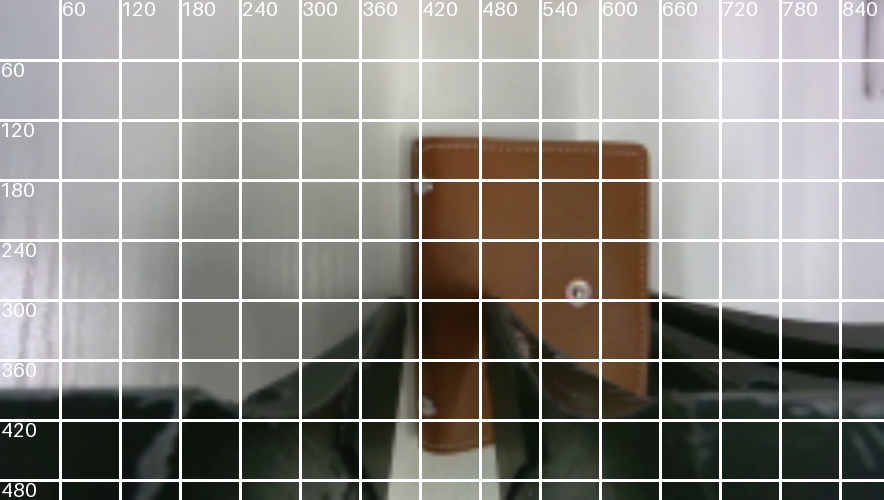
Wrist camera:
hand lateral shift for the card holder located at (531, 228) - Right 3 cm.
